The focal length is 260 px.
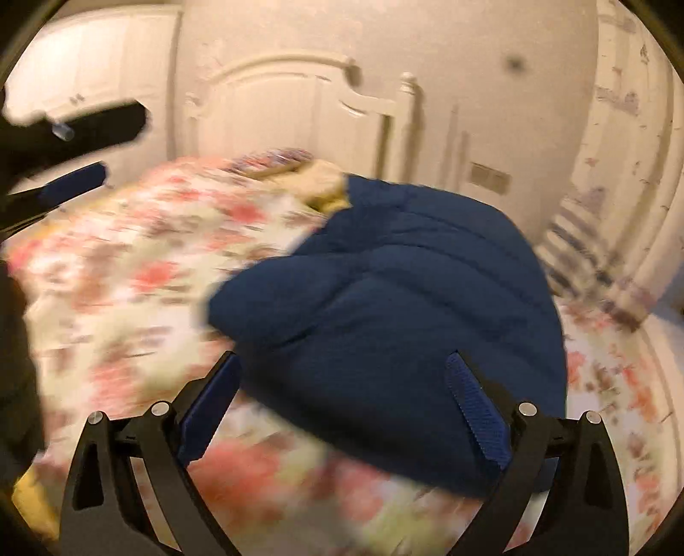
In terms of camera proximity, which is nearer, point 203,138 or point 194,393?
point 194,393

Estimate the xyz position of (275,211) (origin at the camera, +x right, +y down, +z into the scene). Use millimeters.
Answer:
(-131, -141, 488)

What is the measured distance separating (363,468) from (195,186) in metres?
0.544

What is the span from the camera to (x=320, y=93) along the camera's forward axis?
0.972 m

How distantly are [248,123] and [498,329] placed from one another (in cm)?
156.0

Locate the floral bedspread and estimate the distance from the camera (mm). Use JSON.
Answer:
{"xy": [128, 265], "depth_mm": 292}

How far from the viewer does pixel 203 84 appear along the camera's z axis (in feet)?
4.074

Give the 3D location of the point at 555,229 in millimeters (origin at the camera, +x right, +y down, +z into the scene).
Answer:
(678, -173, 626)

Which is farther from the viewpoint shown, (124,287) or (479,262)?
(124,287)

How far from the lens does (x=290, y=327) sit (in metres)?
0.121

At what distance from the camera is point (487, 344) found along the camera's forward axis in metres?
0.123

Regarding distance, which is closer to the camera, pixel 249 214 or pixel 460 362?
pixel 460 362

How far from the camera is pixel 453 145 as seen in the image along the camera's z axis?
89.2 centimetres

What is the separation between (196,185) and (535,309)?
1.890 feet

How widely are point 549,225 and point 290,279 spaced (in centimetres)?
90.9

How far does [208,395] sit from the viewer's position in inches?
3.08

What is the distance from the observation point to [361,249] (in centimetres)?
19.5

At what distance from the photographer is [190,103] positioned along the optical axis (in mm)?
1320
